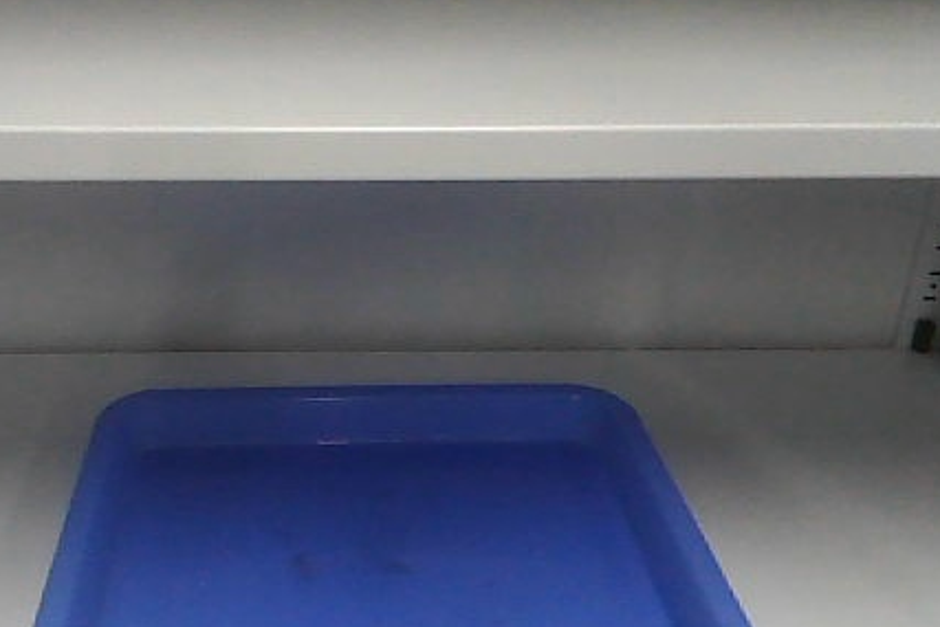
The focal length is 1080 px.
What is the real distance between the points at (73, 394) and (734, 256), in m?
0.482
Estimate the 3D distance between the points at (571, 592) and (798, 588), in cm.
12.3
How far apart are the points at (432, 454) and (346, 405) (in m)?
0.062
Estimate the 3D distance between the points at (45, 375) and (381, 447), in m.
0.252
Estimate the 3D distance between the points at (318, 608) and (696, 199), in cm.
41.6
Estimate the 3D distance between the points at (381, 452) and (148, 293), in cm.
22.9
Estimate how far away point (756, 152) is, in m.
0.374
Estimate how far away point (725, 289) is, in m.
0.801
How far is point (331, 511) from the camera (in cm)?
62.7
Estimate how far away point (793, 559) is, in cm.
59.6
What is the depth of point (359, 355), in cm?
80.2
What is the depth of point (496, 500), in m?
0.632
